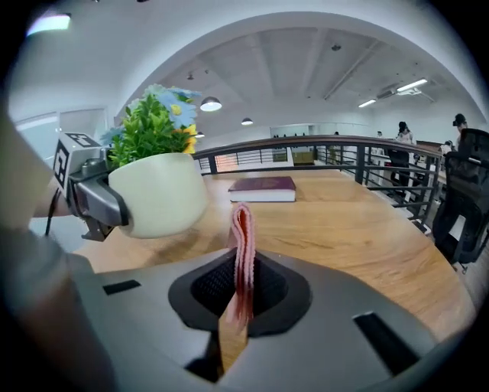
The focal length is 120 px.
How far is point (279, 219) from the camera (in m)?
0.279
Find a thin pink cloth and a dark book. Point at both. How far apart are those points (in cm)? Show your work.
Thin pink cloth: pixel (243, 276), depth ≈ 8.3 cm
Dark book: pixel (260, 188), depth ≈ 36.9 cm
Difference in the image plane ≈ 9.8 cm
Depth difference = 36.9 − 8.3 = 28.6 cm
Distance = √(difference in the image plane² + depth difference²) = √(9.8² + 28.6²) = 30.2 cm
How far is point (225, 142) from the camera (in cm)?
596.3
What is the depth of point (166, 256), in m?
0.192
